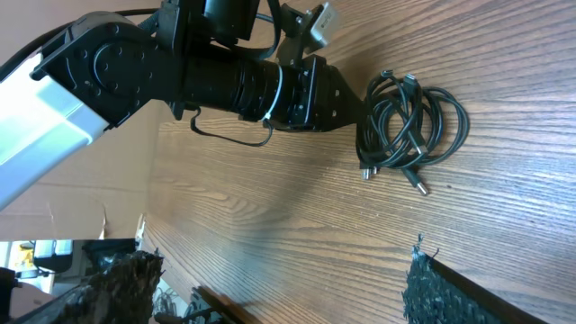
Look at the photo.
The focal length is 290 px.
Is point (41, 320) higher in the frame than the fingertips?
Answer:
no
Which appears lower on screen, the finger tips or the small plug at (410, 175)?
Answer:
the finger tips
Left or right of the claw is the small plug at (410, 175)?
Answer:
right
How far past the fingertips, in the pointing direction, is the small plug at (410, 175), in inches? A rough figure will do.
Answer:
8
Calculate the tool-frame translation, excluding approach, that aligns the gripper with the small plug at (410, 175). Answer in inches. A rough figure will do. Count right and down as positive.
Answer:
(5, 3)
